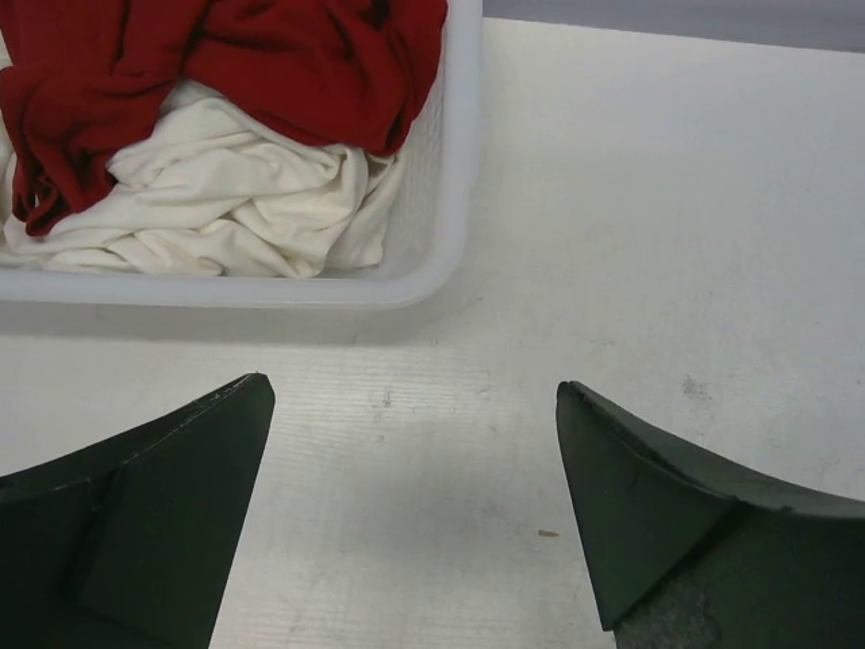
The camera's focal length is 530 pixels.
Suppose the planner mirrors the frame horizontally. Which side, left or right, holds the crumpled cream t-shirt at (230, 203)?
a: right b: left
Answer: a
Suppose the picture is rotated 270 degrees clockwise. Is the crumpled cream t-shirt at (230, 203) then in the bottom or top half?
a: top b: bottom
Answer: b
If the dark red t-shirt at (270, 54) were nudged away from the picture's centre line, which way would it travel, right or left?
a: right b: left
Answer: b
